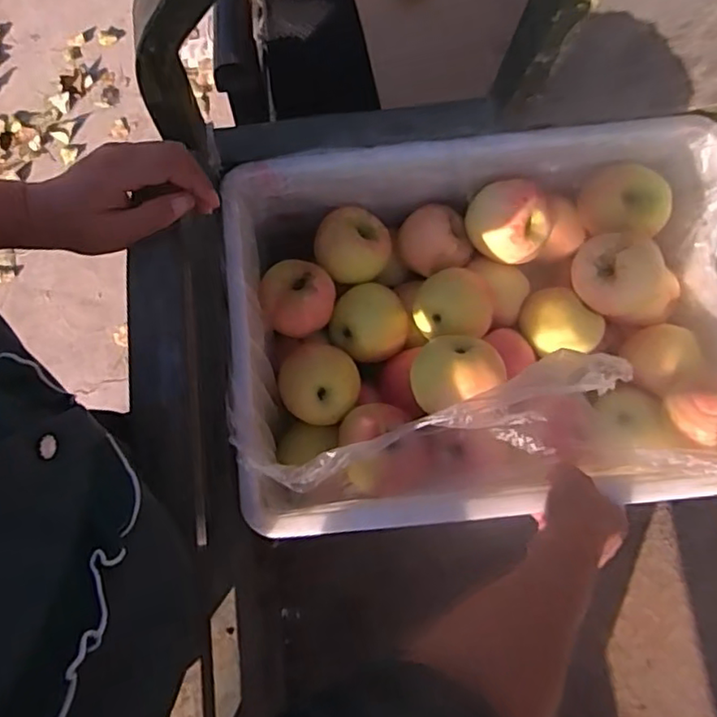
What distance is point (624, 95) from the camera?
22.33 inches

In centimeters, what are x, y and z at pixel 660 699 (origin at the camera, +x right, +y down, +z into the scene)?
(34.6, 39.1, 79.0)

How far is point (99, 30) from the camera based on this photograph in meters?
1.518

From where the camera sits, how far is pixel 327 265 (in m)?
0.642

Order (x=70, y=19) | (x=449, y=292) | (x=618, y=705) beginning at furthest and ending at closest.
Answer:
(x=70, y=19) > (x=618, y=705) > (x=449, y=292)

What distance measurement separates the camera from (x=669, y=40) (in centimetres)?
49.2

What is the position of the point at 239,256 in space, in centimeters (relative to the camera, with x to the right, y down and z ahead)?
(-11.4, -9.7, 56.8)

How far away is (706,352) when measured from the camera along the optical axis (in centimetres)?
62.7

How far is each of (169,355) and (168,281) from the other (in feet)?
0.170

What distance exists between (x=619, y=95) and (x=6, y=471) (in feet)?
1.874

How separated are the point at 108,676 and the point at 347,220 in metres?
0.491

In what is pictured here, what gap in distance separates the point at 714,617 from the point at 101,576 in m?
0.824

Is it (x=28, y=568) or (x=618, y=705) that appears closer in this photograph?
(x=28, y=568)

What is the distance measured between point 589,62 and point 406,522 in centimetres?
40.8

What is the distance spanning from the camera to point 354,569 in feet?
2.614

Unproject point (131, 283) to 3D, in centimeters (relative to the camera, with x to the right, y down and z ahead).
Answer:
(-15.5, -5.2, 40.6)

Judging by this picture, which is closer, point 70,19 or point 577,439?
point 577,439

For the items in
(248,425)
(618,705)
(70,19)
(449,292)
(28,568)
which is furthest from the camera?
(70,19)

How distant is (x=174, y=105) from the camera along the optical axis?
0.461m

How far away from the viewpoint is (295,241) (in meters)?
0.719

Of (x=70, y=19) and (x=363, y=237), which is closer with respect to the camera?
(x=363, y=237)

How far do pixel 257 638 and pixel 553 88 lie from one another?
642mm

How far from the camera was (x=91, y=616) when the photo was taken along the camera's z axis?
0.246 meters
